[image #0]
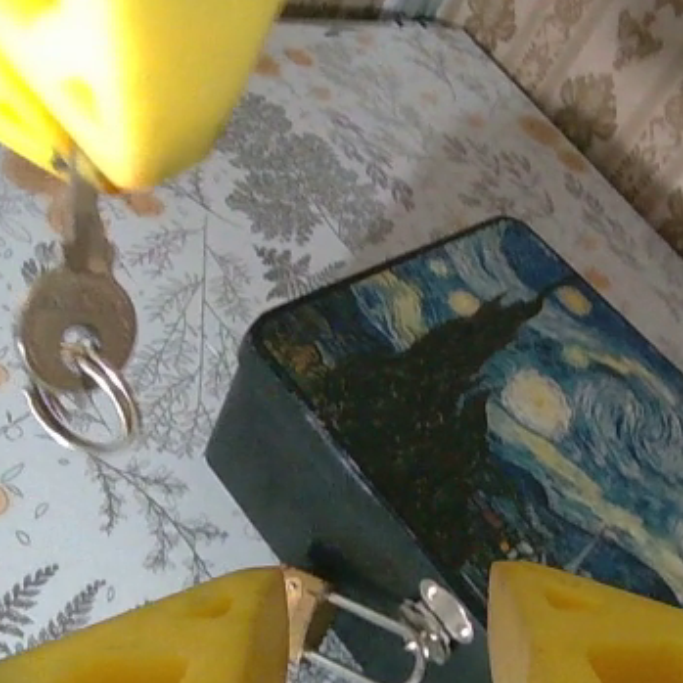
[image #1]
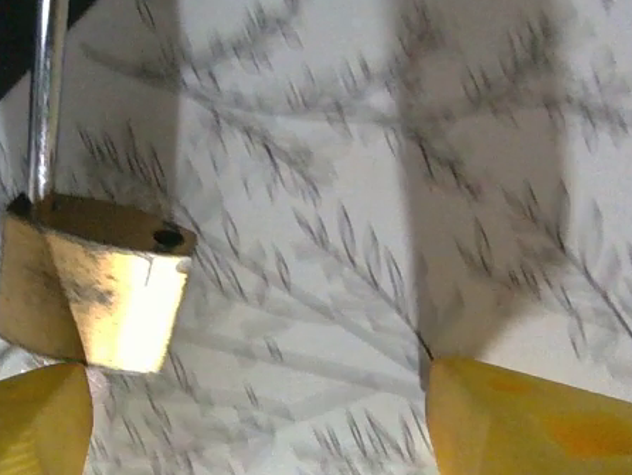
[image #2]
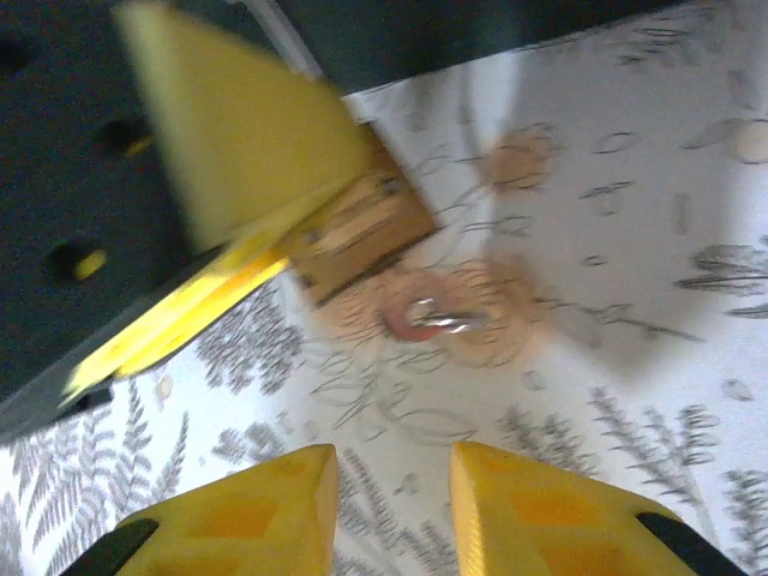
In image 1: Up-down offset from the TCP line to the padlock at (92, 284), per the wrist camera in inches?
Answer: up: 0.7
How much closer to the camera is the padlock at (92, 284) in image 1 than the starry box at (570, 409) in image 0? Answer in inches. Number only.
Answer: 8.7
